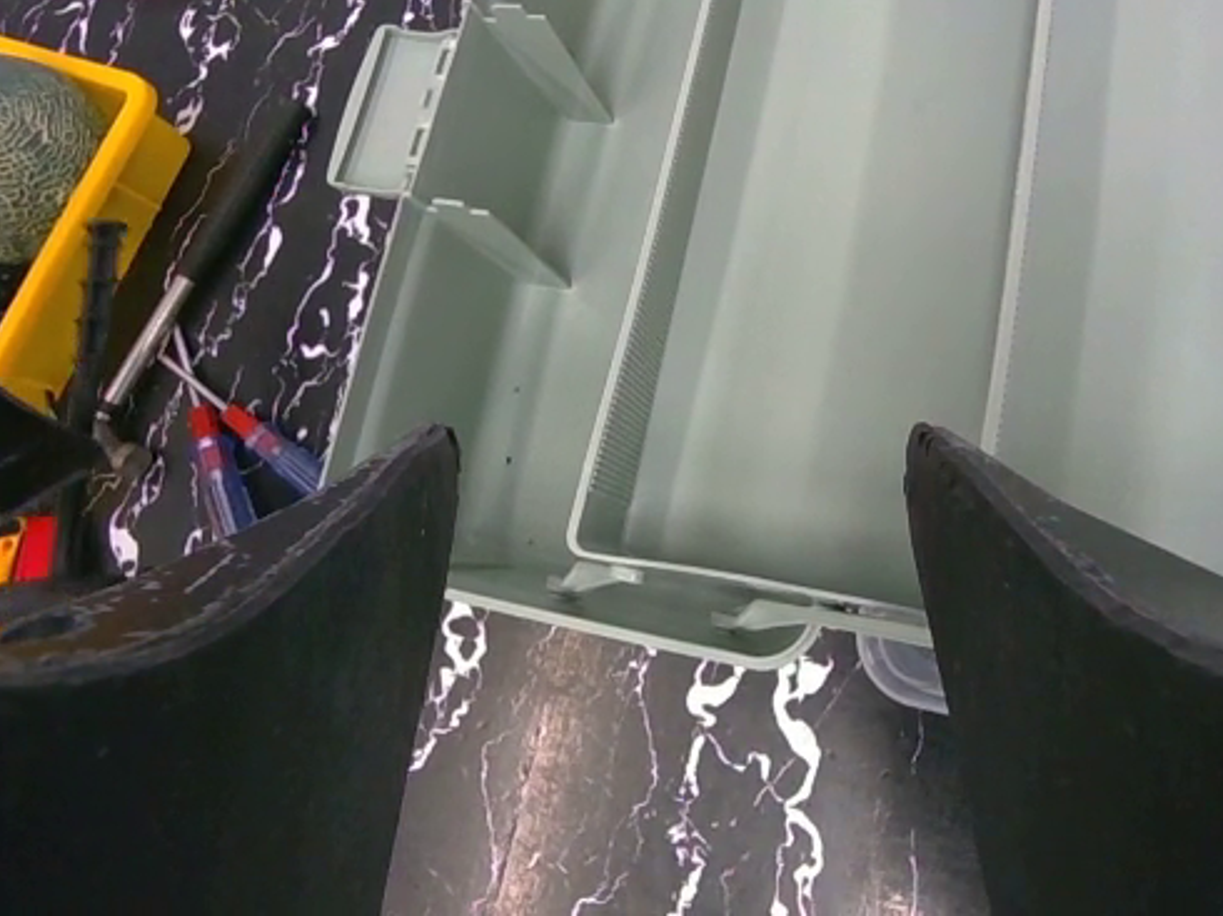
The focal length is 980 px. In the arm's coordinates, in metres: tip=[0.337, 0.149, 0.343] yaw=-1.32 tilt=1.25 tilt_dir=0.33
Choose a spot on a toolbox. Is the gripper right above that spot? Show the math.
Toolbox: at (817, 141)
Going straight down, the gripper lands at: (836, 592)
Error right in the picture: about 0.004 m
Error up in the picture: about 0.170 m
Picture right, in the arm's axes = (cos(yaw), sin(yaw)) = (cos(-1.32), sin(-1.32)) = (0.248, -0.969)
Picture up, in the arm's axes = (-sin(yaw), cos(yaw)) = (0.969, 0.248)
Move = error right * picture right + error up * picture up = 0.004 * (0.248, -0.969) + 0.170 * (0.969, 0.248) = (0.166, 0.038) m
Goal = tip + move = (0.337, 0.149) + (0.166, 0.038) = (0.503, 0.187) m
Distance to move = sqrt(0.166^2 + 0.038^2) = 0.170 m
Lined up (within 0.02 m)? 0.170 >= 0.02, so no
